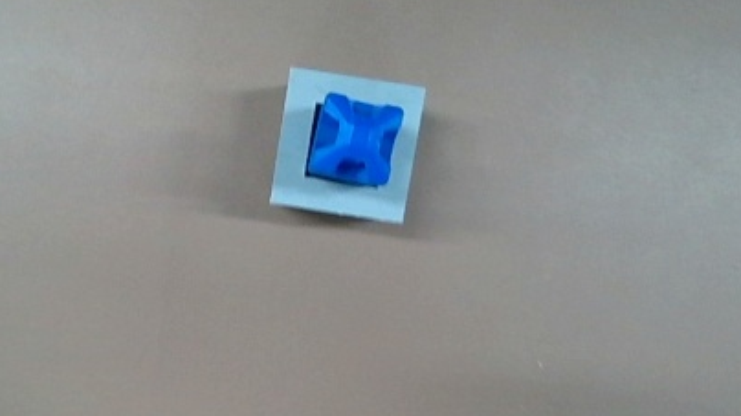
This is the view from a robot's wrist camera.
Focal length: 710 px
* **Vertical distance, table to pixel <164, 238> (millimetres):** 0
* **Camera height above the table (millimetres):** 554
